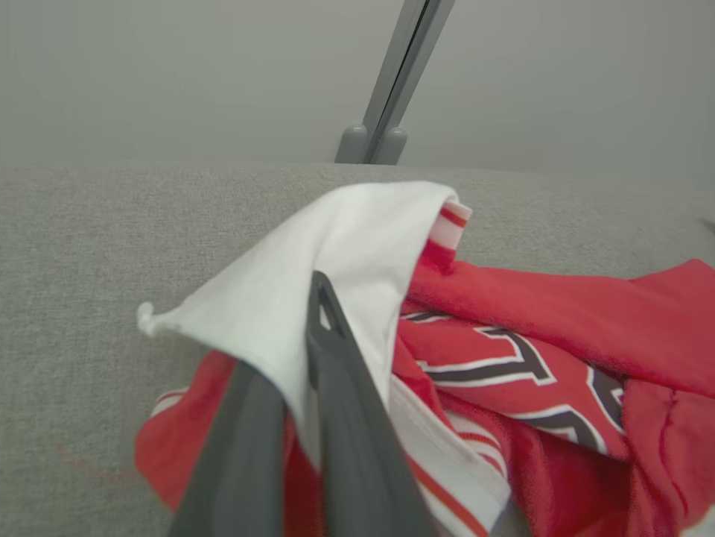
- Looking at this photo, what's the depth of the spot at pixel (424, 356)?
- approx. 14.5 centimetres
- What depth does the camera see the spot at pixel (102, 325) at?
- approx. 15.2 centimetres
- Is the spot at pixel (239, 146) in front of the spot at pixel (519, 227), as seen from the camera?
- no
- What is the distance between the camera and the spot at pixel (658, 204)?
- approx. 39.1 centimetres
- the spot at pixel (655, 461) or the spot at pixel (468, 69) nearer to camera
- the spot at pixel (655, 461)
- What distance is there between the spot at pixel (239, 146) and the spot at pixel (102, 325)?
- approx. 45.3 centimetres
